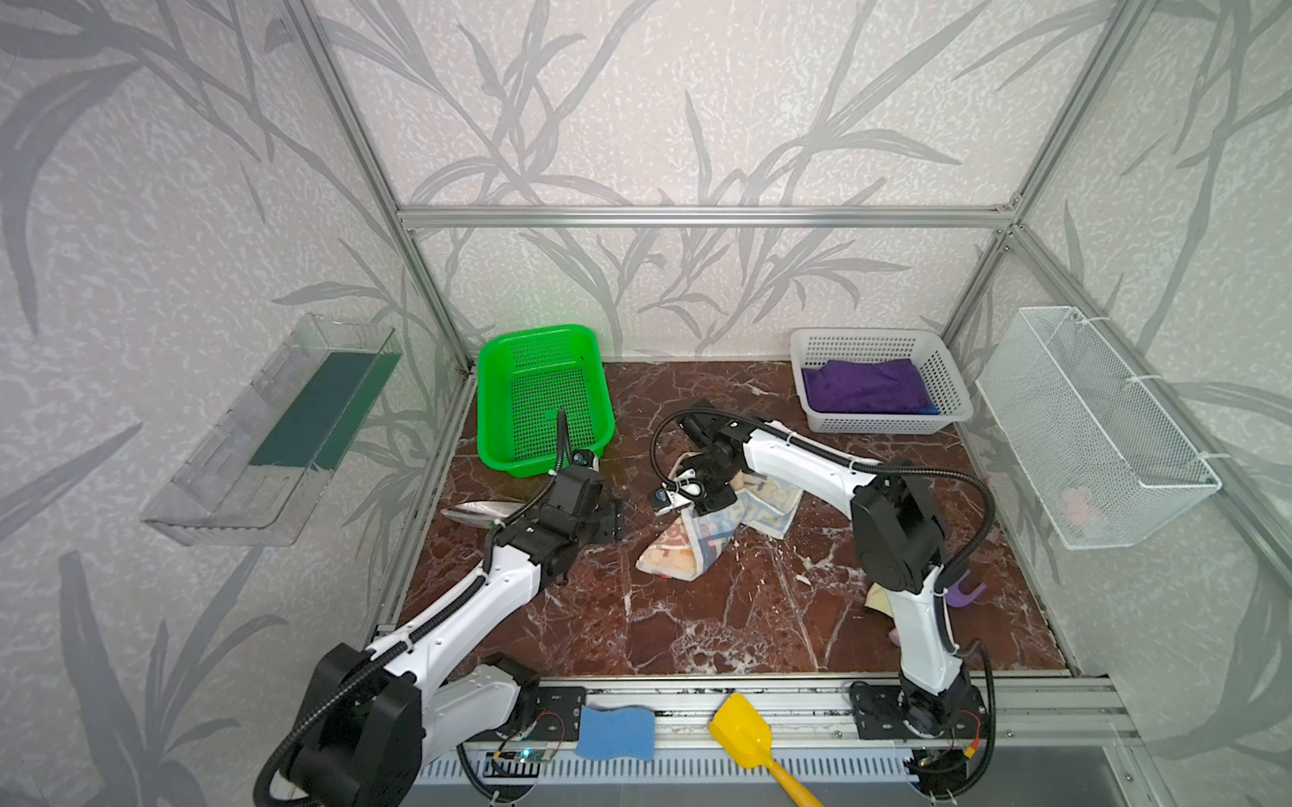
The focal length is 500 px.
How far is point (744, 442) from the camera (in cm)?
67.4
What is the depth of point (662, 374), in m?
1.219
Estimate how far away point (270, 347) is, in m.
0.697
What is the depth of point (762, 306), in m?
1.171
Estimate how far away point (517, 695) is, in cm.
64.3
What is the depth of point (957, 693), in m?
0.651
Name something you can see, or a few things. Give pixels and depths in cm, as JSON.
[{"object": "purple towel", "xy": [891, 385], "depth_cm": 115.2}, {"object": "blue sponge", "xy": [605, 730], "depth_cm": 71.3}, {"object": "yellow plastic shovel", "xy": [740, 729], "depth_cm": 72.9}, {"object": "white plastic basket", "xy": [924, 347], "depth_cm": 117.1}]
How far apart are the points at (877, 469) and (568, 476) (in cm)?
38.4
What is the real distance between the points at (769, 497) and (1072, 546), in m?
0.476
